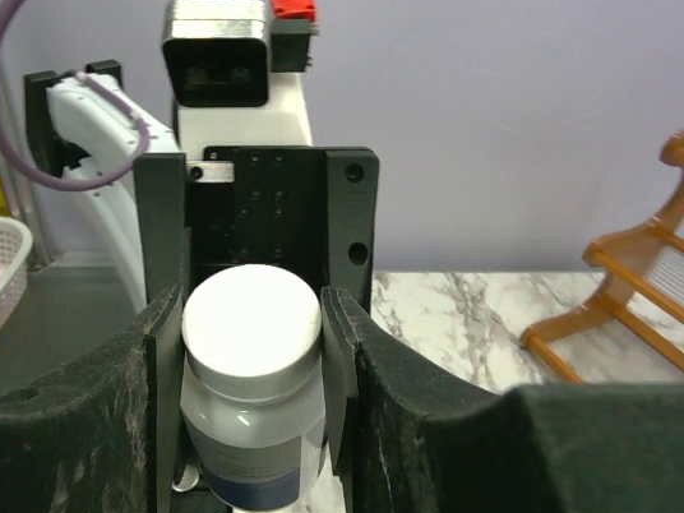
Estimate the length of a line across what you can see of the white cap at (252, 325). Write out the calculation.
Physical size ≈ 3.9 cm
Edge pixels: (252, 264), (252, 400)
Size in the image = 400 − 264 = 136 px
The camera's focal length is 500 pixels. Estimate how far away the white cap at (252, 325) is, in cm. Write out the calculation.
Distance from the camera = focal length × physical size / size in the image = 500 × 3.9 / 136 = 14.3 cm
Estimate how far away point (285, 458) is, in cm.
14.3
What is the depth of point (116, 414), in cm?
6.8
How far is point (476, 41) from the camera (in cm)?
63.2
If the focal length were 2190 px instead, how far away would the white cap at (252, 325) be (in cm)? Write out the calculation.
Distance from the camera = focal length × physical size / size in the image = 2190 × 3.9 / 136 = 62.8 cm
